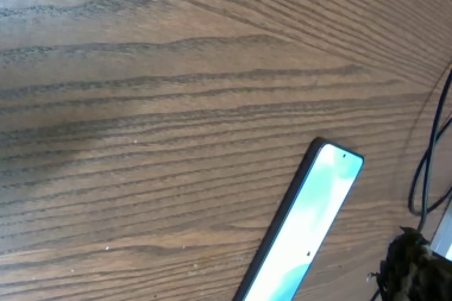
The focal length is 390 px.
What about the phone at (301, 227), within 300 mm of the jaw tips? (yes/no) Yes
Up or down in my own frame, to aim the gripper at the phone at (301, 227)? Down
